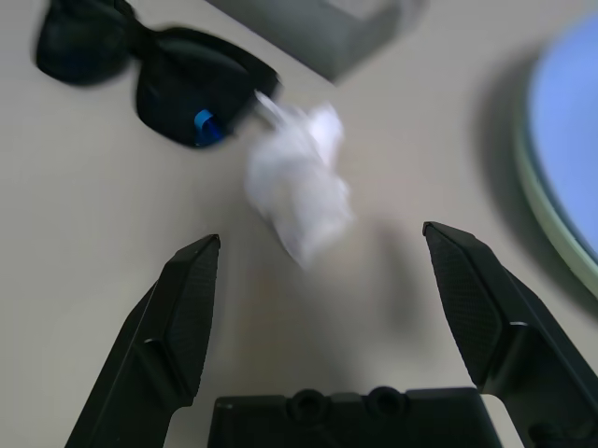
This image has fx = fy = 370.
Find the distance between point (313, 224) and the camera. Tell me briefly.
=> 147 mm or so.
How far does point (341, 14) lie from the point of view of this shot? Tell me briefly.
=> Roughly 192 mm.
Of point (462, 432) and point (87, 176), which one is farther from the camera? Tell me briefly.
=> Farther: point (87, 176)
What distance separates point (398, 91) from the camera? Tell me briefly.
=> 206 mm, roughly.
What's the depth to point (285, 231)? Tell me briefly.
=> I'd estimate 154 mm.
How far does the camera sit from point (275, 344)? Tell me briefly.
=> Close to 136 mm.
